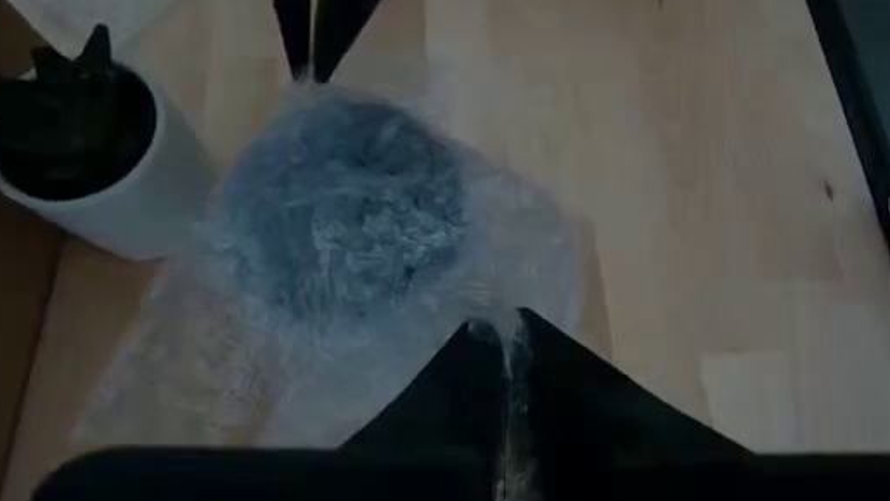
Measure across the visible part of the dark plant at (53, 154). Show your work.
Physical span: about 5.0 cm
Endpoints: (25, 78), (70, 198)
Span in the image = sqrt((70 - 25)^2 + (198 - 78)^2) = 128 px
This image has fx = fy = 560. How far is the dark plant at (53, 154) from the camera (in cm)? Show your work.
Depth = focal length * physical span / span in the image = 560 * 5.0 / 128 = 21.9 cm
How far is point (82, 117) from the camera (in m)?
0.22
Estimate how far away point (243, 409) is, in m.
0.26
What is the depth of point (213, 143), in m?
0.31
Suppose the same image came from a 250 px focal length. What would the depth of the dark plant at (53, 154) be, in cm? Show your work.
Depth = focal length * physical span / span in the image = 250 * 5.0 / 128 = 9.8 cm
